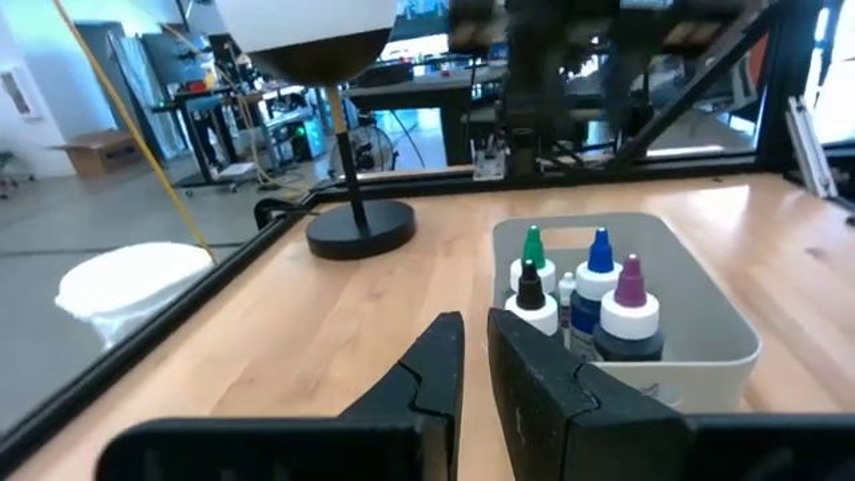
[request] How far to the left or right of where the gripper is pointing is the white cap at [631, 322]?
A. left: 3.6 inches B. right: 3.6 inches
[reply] B. right: 3.6 inches
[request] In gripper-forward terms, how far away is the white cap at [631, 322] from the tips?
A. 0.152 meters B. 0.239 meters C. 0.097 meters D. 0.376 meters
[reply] C. 0.097 meters
